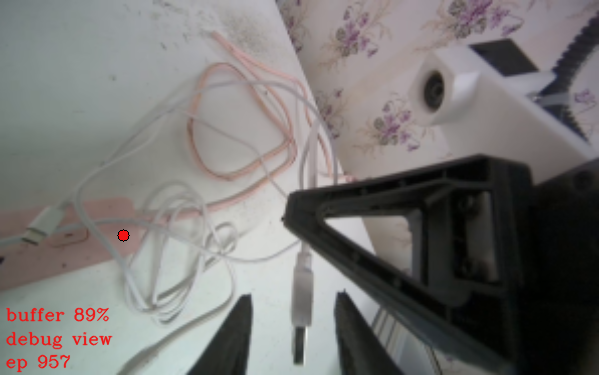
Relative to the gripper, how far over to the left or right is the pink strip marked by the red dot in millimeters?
133 mm to the left
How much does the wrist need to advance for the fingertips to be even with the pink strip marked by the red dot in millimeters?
67 mm
